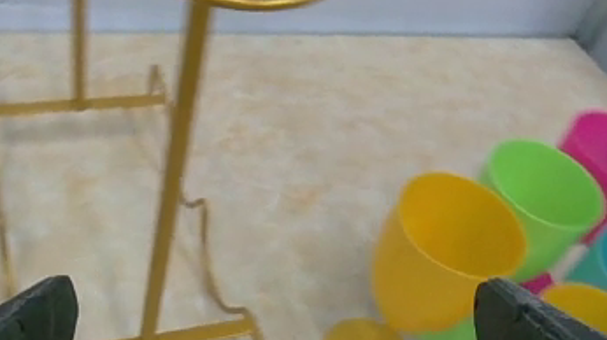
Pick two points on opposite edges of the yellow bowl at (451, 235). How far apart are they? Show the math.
Actual size ≈ 10.3 cm
Opposite edges: (380, 309), (495, 193)
Size in pixels = sqrt((495 - 380)^2 + (309 - 193)^2) = 163 px
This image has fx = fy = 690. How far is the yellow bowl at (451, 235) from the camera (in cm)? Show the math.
Depth = focal length * actual size / size in pixels = 690 * 10.3 / 163 = 43.6 cm
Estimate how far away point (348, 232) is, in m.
0.611
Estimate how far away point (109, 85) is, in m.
0.668
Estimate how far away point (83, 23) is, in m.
0.506
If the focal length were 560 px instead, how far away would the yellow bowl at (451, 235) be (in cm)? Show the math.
Depth = focal length * actual size / size in pixels = 560 * 10.3 / 163 = 35.4 cm
